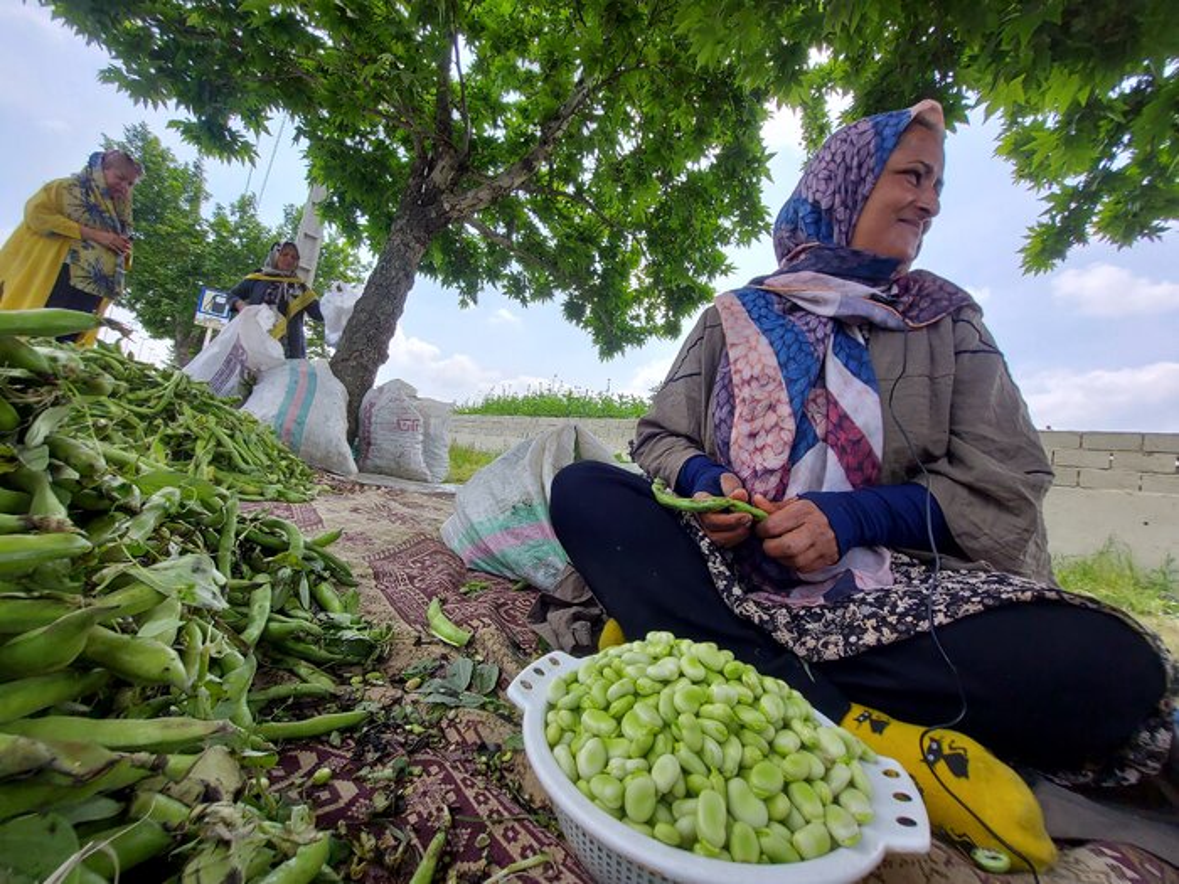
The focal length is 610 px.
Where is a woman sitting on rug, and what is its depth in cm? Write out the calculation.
Pixel: (874, 512)
Edge pixels: (773, 229), (1050, 862)
Span in the image = sqrt((1050 - 773)^2 + (862 - 229)^2) = 691 px
Actual span ≈ 90.0 cm
Distance from the camera = focal length * actual span / span in the image = 610 * 90.0 / 691 = 79.5 cm
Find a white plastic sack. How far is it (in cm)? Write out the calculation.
Pixel: (517, 507)
Edge pixels: (477, 569), (573, 425)
Span in the image = sqrt((573 - 477)^2 + (569 - 425)^2) = 173 px
Actual span ≈ 34.5 cm
Distance from the camera = focal length * actual span / span in the image = 610 * 34.5 / 173 = 121.6 cm
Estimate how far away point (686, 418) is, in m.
0.963
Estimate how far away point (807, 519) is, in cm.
72.8
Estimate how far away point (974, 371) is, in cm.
82.3
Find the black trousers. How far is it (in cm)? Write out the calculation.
Pixel: (991, 654)
Edge pixels: (556, 532), (1142, 719)
Span in the image = sqrt((1142 - 556)^2 + (719 - 532)^2) = 615 px
Actual span ≈ 67.0 cm
Distance from the camera = focal length * actual span / span in the image = 610 * 67.0 / 615 = 66.5 cm
